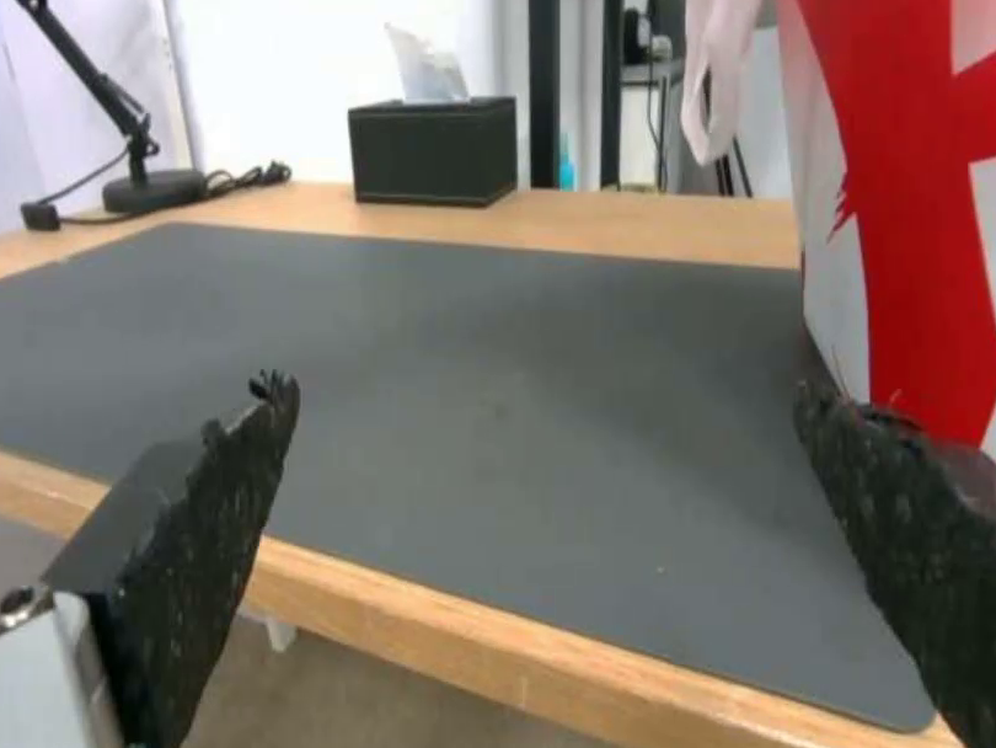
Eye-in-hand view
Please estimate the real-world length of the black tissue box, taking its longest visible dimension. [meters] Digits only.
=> 0.22
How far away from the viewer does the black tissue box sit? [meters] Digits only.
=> 0.79
